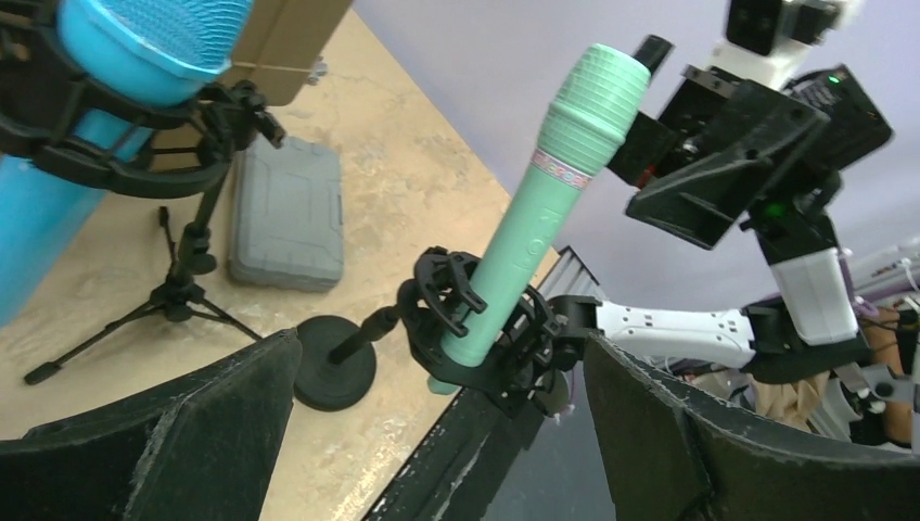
<question>Someone behind the camera has a finger on the blue microphone near column 151, row 46. Should I tell them to slide it left or right to reach the teal microphone near column 592, row 111?
(A) right
(B) left</question>
<answer>(A)</answer>
<question>With only leftward moves allowed in the camera's view, which of the blue microphone near column 151, row 46 or the teal microphone near column 592, row 111 should be moved to close the gap between them?
(A) the blue microphone
(B) the teal microphone</question>
<answer>(B)</answer>
